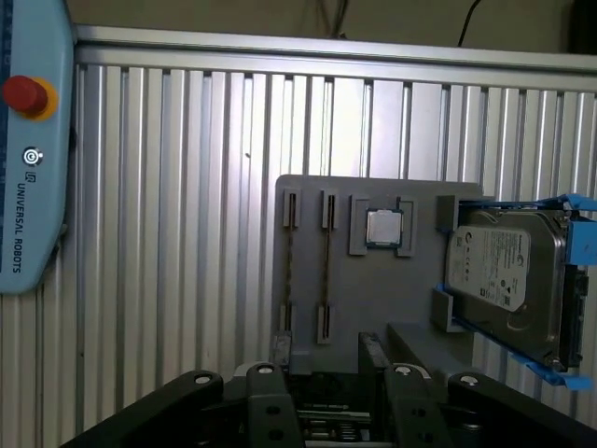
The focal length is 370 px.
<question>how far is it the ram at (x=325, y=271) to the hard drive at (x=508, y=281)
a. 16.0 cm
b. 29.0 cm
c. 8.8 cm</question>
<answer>a</answer>
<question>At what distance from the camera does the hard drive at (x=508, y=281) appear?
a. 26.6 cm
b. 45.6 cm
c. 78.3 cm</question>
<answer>a</answer>
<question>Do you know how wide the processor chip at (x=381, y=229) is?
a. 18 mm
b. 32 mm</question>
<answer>b</answer>
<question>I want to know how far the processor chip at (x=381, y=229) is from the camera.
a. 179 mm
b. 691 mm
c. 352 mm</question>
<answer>c</answer>
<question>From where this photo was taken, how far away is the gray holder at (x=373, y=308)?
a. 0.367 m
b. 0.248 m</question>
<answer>a</answer>
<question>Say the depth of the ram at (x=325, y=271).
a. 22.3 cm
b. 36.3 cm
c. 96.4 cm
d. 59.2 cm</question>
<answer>b</answer>
